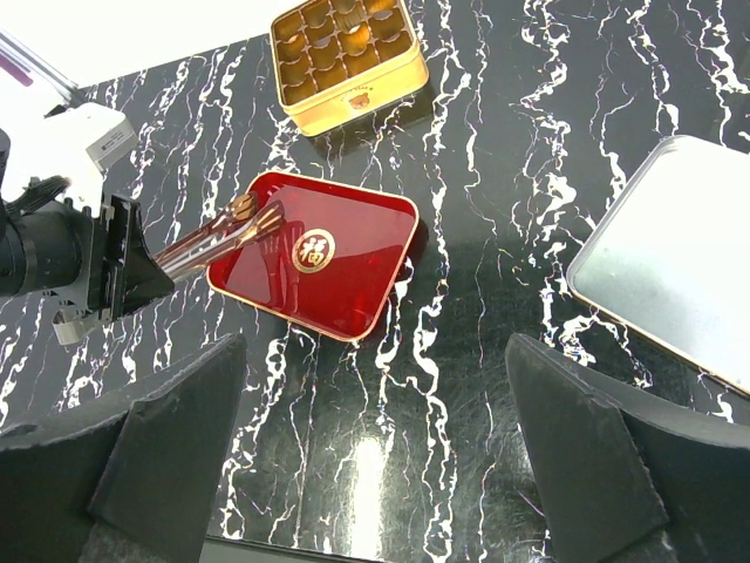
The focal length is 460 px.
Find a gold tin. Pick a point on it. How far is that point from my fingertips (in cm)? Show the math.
Where the fingertips would meet: pixel (374, 346), depth ~ 14.9 cm
Gold tin: pixel (347, 55), depth ~ 56.5 cm
Ahead = object depth - fingertip depth = 56.5 - 14.9 = 41.6 cm
Right of the fingertips ~ -3.8 cm
Down from the fingertips ~ -30.5 cm
Distance = sqrt(ahead**2 + right**2 + down**2) = sqrt(41.6**2 + (-3.8)**2 + (-30.5)**2) = 51.7 cm
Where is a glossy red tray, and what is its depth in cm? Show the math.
Location: (324, 272)
Edge pixels: (285, 317), (338, 184)
Size in pixels = sqrt((338 - 285)**2 + (317 - 184)**2) = 143 px
Physical size ~ 16.7 cm
Depth = focal length * physical size / size in pixels = 460 * 16.7 / 143 = 53.7 cm
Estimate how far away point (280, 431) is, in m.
0.47
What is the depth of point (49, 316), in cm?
66.6
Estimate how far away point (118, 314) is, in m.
0.36
